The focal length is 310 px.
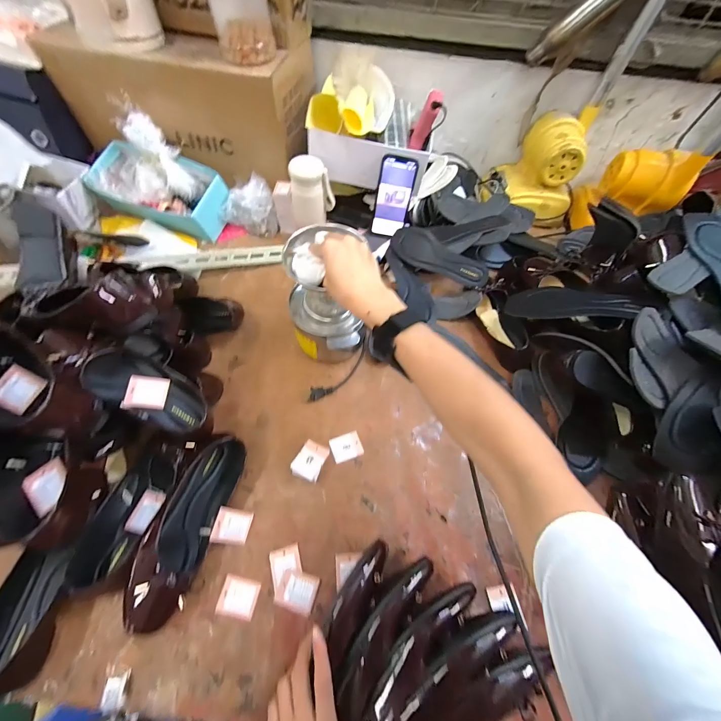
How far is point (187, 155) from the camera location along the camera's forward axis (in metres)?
0.717

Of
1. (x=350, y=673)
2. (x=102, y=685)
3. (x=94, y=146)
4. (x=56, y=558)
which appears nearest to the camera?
(x=350, y=673)

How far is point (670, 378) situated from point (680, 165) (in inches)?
22.57

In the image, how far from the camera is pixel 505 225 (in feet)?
2.265

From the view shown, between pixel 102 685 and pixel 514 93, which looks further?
pixel 514 93

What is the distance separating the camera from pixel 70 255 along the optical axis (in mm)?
580

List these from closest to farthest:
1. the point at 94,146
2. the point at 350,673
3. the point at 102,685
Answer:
the point at 350,673 < the point at 102,685 < the point at 94,146

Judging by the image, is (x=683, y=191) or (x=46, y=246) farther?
(x=683, y=191)

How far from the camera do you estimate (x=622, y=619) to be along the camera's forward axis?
0.163 metres

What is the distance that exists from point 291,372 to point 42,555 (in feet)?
1.381

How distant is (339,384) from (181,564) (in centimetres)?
34.8

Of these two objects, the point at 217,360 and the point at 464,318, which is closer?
the point at 217,360

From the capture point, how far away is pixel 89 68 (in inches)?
24.87

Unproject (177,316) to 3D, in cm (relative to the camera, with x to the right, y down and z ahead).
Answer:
(-30.9, -7.5, 53.0)

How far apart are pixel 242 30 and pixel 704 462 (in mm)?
1014

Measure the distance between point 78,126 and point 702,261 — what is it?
4.249ft

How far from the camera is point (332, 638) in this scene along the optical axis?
0.354m

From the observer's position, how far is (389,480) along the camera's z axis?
0.505 metres

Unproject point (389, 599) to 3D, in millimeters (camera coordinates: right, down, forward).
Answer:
(34, 288, 377)

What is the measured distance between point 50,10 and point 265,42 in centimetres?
53.0

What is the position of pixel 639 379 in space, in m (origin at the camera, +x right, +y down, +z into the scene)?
(0.386, 0.027, 0.432)

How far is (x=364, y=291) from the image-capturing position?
1.142 feet

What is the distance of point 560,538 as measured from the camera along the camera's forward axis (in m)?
0.199
